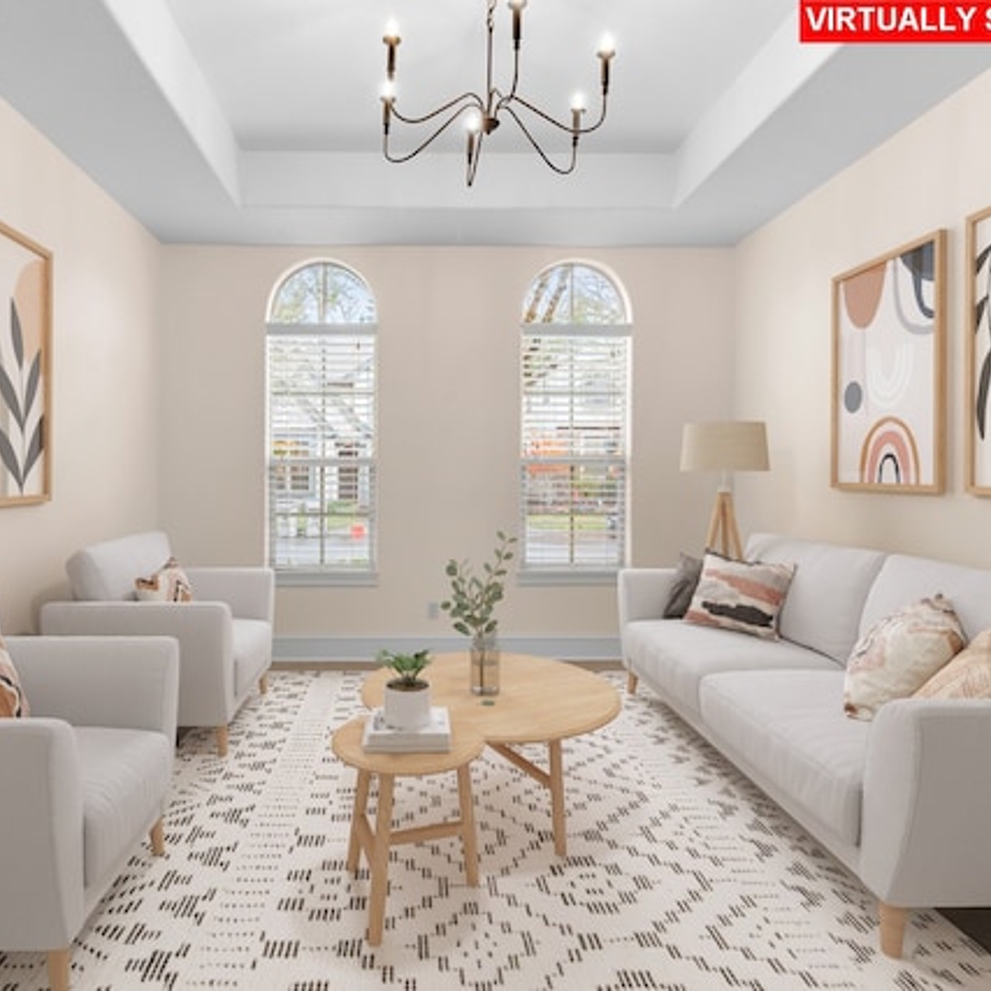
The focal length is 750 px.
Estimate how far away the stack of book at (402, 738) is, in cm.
222.5
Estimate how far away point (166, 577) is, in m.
3.703
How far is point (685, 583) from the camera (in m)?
4.137
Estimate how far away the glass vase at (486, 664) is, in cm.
289.5
